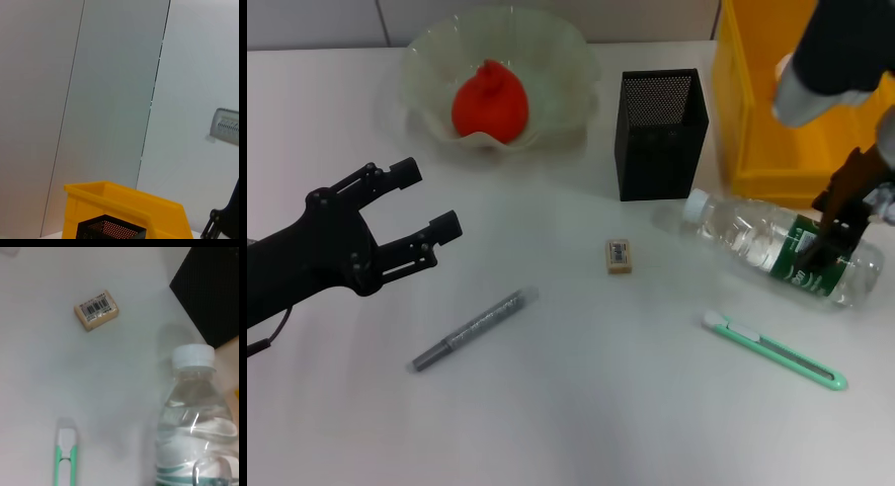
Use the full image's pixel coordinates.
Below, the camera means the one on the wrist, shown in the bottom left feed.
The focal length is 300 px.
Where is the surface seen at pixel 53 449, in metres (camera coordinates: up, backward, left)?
(-0.064, -0.234, 0.051)

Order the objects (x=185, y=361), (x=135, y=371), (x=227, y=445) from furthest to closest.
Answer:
(x=135, y=371), (x=185, y=361), (x=227, y=445)

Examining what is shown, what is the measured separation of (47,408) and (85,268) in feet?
0.414

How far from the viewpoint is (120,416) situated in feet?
0.802

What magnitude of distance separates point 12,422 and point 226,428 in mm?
156

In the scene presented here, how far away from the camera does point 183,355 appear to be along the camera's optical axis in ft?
0.732

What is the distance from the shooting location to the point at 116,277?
26.9cm

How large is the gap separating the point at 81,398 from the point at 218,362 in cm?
12.2

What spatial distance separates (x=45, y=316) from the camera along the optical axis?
25.5 cm

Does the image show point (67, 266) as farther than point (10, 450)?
Yes

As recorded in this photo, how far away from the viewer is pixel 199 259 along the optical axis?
0.214 meters

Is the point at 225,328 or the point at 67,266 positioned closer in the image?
the point at 225,328

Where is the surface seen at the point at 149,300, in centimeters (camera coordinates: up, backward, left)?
(5.9, -26.8, -2.6)

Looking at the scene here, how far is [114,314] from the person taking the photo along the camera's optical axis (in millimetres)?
254

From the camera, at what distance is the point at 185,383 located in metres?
0.217

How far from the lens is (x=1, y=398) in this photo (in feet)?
0.780

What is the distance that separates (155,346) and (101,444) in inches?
3.68
